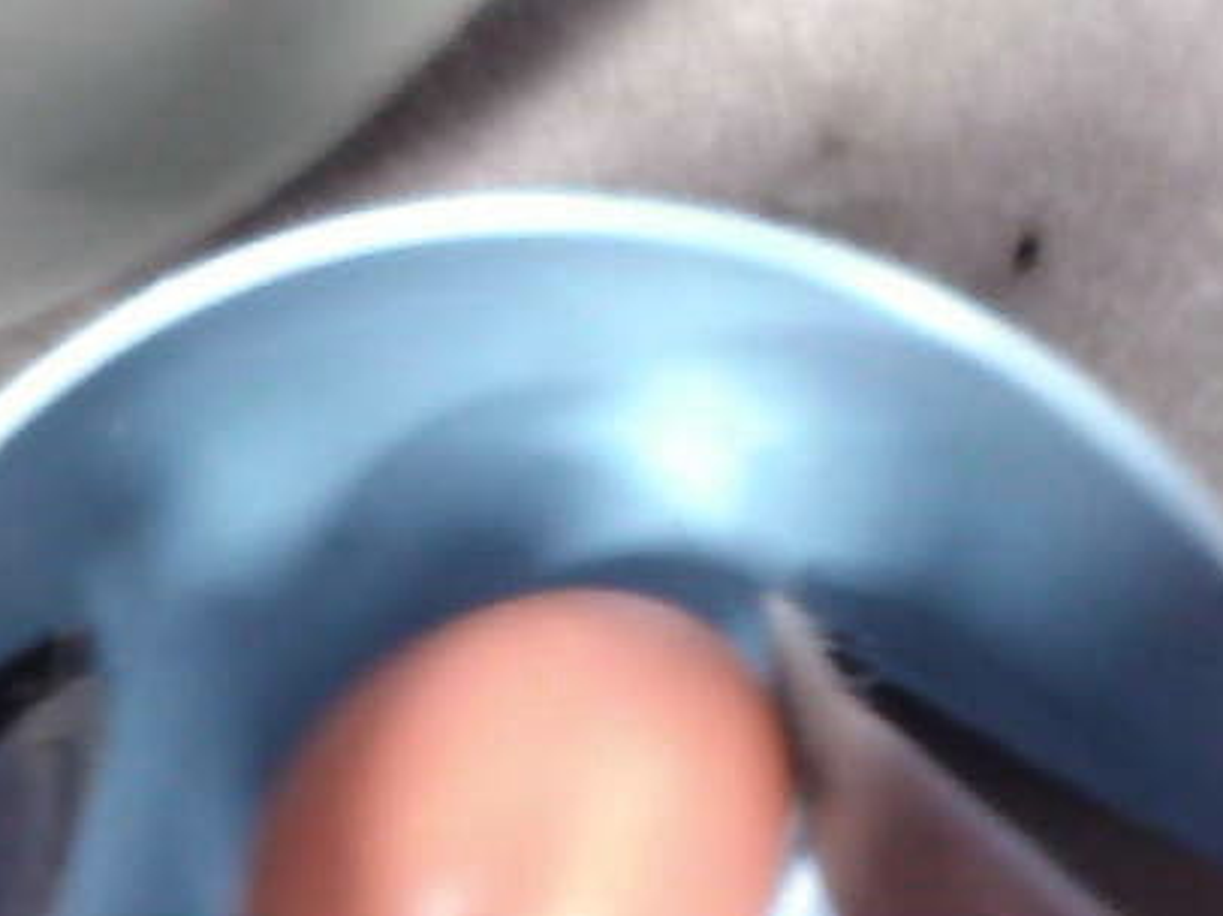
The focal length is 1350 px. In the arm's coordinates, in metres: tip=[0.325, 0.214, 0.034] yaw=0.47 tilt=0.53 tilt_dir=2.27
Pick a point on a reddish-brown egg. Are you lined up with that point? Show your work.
Reddish-brown egg: pixel (513, 845)
Where the gripper would land: (444, 665)
Error right in the image ≈ 0.009 m
Error up in the image ≈ -0.013 m
Image right, in the arm's axes = (cos(yaw), sin(yaw)) = (cos(0.47), sin(0.47)) = (0.892, 0.453)
Image up, in the arm's axes = (-sin(yaw), cos(yaw)) = (-0.453, 0.892)
Move = error right * image right + error up * image up = 0.009 * (0.892, 0.453) + (-0.013) * (-0.453, 0.892) = (0.014, -0.008) m
Goal = tip + move = (0.325, 0.214) + (0.014, -0.008) = (0.339, 0.206) m
Distance to move = sqrt(0.014^2 + (-0.008)^2) = 0.016 m
Lined up (within 0.02 m)? 0.016 < 0.02, so yes
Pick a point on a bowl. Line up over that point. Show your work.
Bowl: pixel (456, 284)
Where the gripper would land: (444, 665)
Error right in the image ≈ 0.005 m
Error up in the image ≈ 0.031 m
Image right, in the arm's axes = (cos(yaw), sin(yaw)) = (cos(0.47), sin(0.47)) = (0.892, 0.453)
Image up, in the arm's axes = (-sin(yaw), cos(yaw)) = (-0.453, 0.892)
Move = error right * image right + error up * image up = 0.005 * (0.892, 0.453) + 0.031 * (-0.453, 0.892) = (-0.010, 0.030) m
Goal = tip + move = (0.325, 0.214) + (-0.010, 0.030) = (0.315, 0.244) m
Distance to move = sqrt((-0.010)^2 + 0.030^2) = 0.032 m
Lined up before the move (within 0.02 m)? 0.032 >= 0.02, so no
